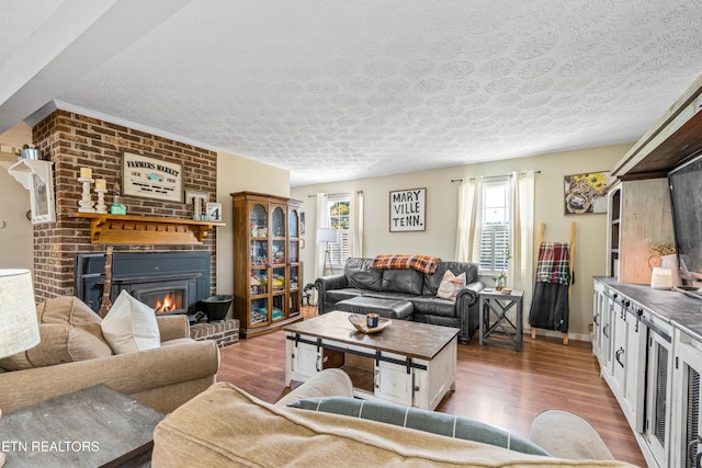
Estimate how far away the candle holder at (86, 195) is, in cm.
276.8
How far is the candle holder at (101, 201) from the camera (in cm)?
282.4
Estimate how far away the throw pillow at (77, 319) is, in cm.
172.1
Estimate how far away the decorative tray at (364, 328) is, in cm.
258.3
